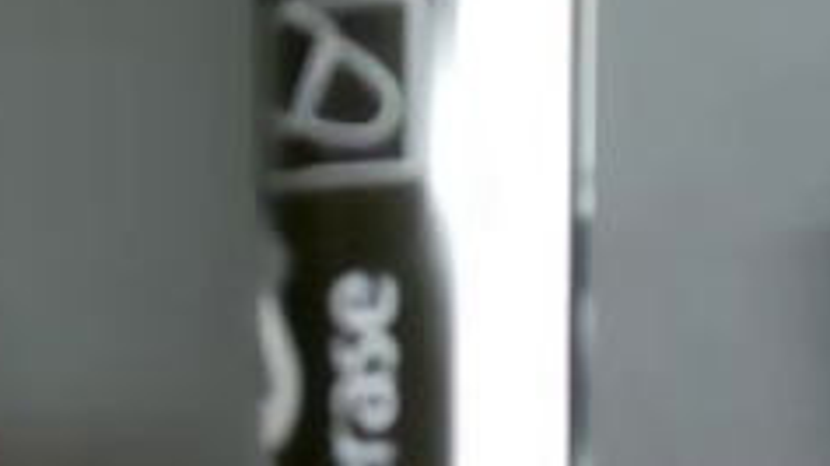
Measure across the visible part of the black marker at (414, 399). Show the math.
Actual size ~ 1.7 cm
Edge pixels: (259, 401), (585, 397)
Size in pixels = sqrt((585 - 259)**2 + (401 - 397)**2) = 326 px
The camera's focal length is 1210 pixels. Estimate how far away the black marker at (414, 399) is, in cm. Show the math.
Depth = focal length * actual size / size in pixels = 1210 * 1.7 / 326 = 6.3 cm
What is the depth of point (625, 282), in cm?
11.9
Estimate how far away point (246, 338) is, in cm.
11.9
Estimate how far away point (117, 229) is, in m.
0.118
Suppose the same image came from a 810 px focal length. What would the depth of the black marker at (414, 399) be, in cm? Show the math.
Depth = focal length * actual size / size in pixels = 810 * 1.7 / 326 = 4.2 cm
